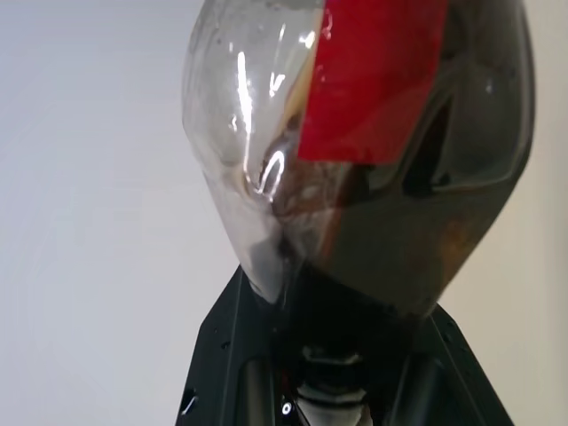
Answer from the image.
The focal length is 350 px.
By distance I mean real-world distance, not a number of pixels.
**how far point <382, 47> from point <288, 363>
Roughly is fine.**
About 6 centimeters apart.

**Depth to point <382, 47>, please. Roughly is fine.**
5 centimeters, roughly.

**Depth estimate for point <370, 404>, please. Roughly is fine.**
7 centimeters.

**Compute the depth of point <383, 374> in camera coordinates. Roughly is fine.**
7 centimeters, roughly.

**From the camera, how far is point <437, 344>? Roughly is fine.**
Roughly 7 centimeters.

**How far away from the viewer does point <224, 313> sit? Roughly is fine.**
Close to 7 centimeters.

